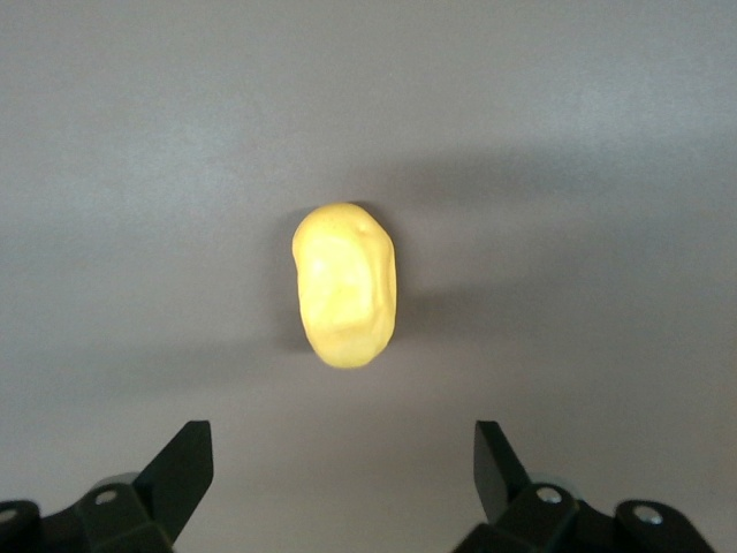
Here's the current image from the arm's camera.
> Can you tell how far the potato is from the camera?
227 mm
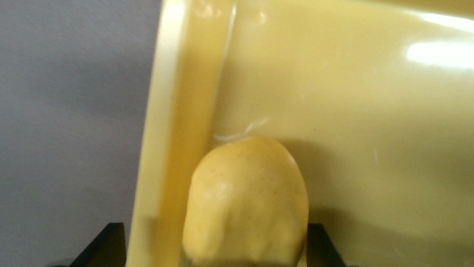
> Can you tell how far the tray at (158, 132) is from the camera?
161 mm
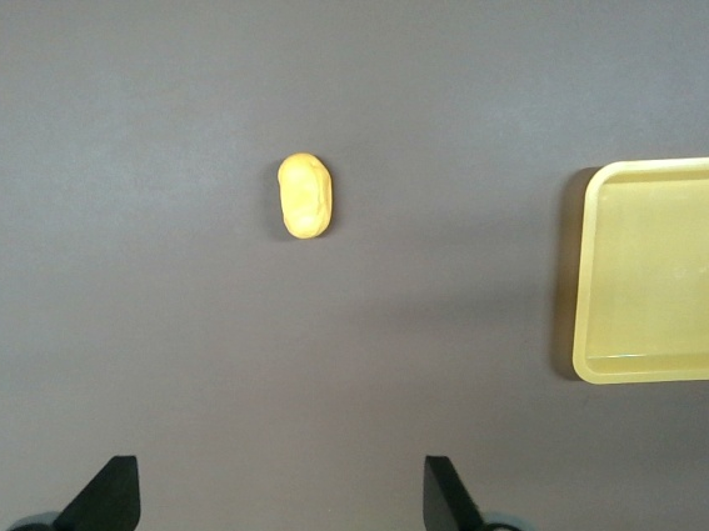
> Can you tell how far the potato is from the camera?
515 mm
